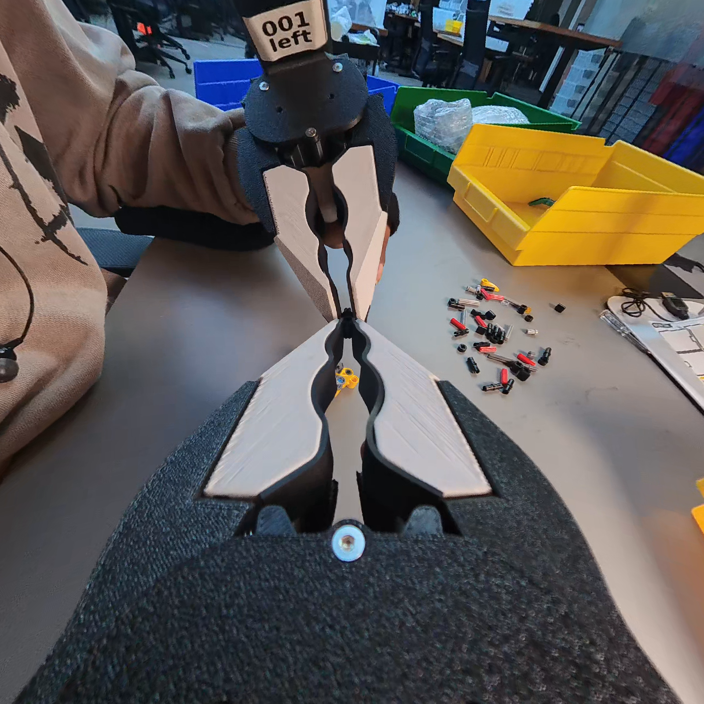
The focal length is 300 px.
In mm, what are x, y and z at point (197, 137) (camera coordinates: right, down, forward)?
(-131, -182, 250)

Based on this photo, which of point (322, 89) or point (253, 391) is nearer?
point (253, 391)

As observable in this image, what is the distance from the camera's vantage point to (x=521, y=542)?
5.5 cm

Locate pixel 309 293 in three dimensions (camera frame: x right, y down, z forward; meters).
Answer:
(-0.023, -0.032, 0.163)

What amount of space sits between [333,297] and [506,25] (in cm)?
419.2

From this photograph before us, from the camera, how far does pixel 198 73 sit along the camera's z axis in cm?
43.2

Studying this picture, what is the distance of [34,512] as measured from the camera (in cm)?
15.2

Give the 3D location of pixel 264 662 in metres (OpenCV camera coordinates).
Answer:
(-0.012, 0.041, 0.039)

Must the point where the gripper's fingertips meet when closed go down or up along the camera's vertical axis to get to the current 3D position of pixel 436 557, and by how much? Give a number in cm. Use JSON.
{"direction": "down", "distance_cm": 4.9}

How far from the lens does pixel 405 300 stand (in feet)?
1.00

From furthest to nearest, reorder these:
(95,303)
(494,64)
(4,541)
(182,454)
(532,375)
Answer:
(494,64) → (532,375) → (95,303) → (4,541) → (182,454)

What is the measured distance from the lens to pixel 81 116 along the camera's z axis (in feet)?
0.79

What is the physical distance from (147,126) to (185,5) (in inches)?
243.94

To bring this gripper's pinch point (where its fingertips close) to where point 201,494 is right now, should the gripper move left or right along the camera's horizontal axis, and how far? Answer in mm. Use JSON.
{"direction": "left", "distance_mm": 32}

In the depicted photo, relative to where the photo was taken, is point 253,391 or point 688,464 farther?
point 688,464

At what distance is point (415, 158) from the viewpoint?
0.54 m

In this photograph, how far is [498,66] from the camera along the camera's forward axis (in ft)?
9.25

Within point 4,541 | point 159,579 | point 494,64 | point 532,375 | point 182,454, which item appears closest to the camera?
point 159,579

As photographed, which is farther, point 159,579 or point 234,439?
point 234,439

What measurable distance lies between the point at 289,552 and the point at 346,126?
195 mm

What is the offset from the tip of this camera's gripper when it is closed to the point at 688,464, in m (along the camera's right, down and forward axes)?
(0.257, 0.101, 0.073)

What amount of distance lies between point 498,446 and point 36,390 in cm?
23.3

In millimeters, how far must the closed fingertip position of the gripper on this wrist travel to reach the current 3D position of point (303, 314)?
131

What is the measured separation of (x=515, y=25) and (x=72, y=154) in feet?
12.30

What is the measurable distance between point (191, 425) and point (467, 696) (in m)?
0.20

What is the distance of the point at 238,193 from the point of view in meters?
0.28

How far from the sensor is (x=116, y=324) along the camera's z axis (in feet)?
0.77
